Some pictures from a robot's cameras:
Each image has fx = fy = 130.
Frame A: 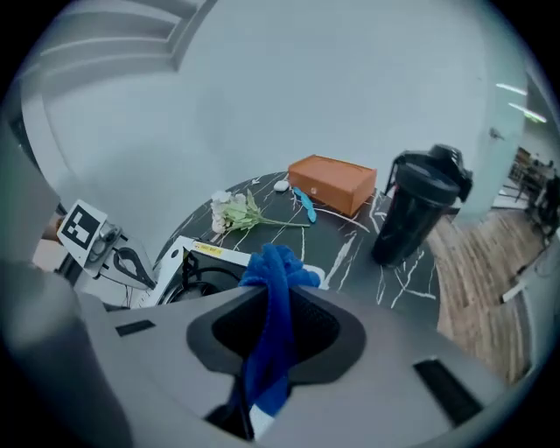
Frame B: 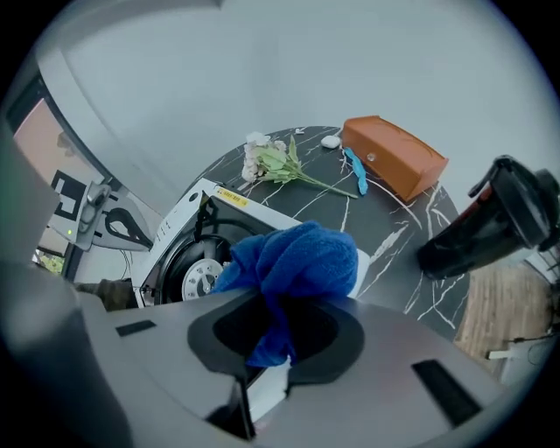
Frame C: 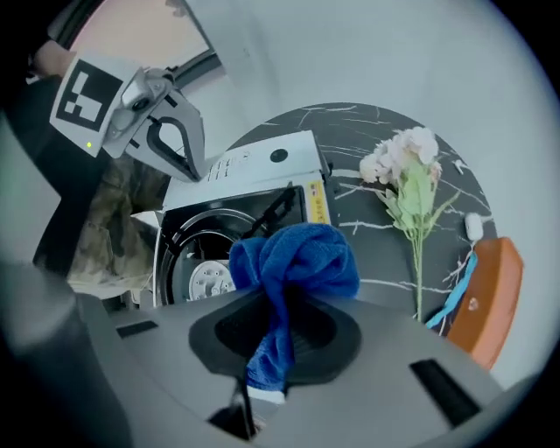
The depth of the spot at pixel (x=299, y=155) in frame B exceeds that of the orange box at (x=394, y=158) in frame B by 15.8cm.
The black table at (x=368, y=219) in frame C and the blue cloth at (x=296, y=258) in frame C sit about 16.1cm from each other.
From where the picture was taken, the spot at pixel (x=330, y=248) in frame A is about 27.2cm away.
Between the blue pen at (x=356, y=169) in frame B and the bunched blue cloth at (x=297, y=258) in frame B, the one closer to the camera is the bunched blue cloth.
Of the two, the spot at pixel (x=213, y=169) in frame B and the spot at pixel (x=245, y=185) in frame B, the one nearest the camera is the spot at pixel (x=245, y=185) in frame B.
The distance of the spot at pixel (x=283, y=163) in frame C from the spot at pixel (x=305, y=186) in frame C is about 4.5cm.
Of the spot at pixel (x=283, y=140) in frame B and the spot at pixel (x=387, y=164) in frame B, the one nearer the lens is the spot at pixel (x=387, y=164) in frame B.
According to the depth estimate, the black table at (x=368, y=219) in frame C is 18.6cm from the camera.
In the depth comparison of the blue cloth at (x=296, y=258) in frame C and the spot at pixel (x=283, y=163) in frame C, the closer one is the blue cloth at (x=296, y=258) in frame C.
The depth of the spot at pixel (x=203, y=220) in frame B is 17.8cm.
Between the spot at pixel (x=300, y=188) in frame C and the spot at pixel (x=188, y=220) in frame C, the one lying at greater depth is the spot at pixel (x=188, y=220) in frame C.
